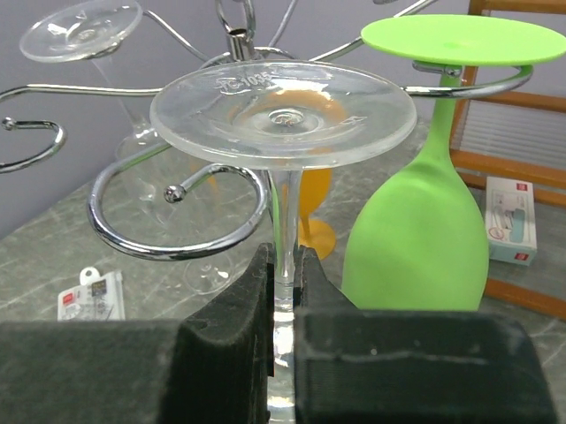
**Find the depth of point <445, 377>. In m, please. Leave out the unit.**
0.030

**Measured from the camera, is point <433, 174> farther than point <344, 56>? (yes/no)**
no

**Distance, point <262, 81> to point <455, 238>, in m? Leave out the unit.**
0.113

**Find the depth of point <536, 169>. In m, please. Leave out the unit.**
0.338

**Looking at this photo, what's the depth of point <455, 238>, in m? Leave out the unit.**
0.172

